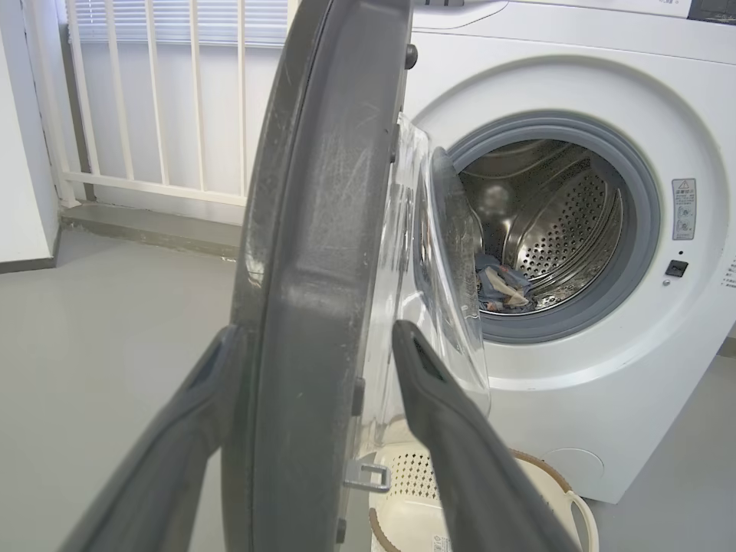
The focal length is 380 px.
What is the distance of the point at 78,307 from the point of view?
0.947 meters

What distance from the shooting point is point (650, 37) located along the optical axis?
0.406 m

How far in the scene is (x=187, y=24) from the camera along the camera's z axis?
3.514 feet

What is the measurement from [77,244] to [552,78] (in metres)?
1.516

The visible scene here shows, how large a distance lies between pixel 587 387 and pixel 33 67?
173.0 centimetres

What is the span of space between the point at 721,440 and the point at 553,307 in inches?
24.92

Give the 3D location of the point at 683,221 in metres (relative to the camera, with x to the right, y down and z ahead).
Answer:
(0.387, -0.067, 0.485)

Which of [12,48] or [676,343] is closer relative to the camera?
[676,343]

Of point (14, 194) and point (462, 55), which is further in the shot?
point (14, 194)

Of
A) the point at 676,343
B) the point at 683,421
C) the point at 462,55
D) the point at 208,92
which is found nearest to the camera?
the point at 462,55

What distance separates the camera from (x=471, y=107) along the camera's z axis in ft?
1.540

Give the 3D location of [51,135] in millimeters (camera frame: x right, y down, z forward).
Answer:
(-1113, -497, 1179)

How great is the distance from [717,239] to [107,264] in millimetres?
1458

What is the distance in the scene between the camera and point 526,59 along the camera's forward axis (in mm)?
427

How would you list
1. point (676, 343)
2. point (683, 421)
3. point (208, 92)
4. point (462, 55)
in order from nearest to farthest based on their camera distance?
point (462, 55) → point (676, 343) → point (683, 421) → point (208, 92)

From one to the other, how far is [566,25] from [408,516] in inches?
27.48

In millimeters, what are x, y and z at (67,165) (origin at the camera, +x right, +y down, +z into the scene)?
(-1108, -408, 1254)

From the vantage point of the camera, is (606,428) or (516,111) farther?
(606,428)

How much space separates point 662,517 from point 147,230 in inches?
60.34

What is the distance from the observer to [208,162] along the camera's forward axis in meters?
1.237

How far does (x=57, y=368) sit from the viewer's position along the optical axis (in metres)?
0.749

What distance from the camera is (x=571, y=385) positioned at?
1.917ft

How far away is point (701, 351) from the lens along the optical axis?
53.1 centimetres
